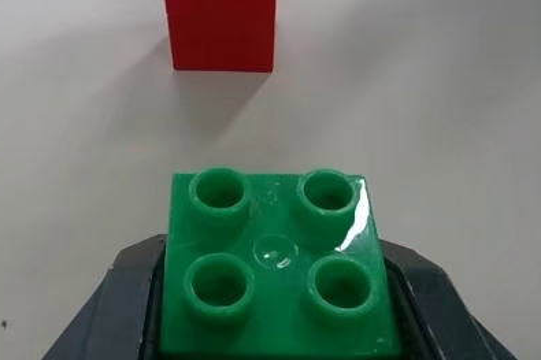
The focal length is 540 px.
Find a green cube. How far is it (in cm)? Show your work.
Position in the image: (280, 330)
Edge pixels: (163, 303), (389, 303)
Apparent span = 389 − 163 = 226 px
Actual span ≈ 3.0 cm
Distance from the camera = focal length × actual span / apparent span = 540 × 3.0 / 226 = 7.2 cm
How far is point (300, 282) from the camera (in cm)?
7.4
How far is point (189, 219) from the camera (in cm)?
7.9
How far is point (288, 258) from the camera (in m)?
0.076
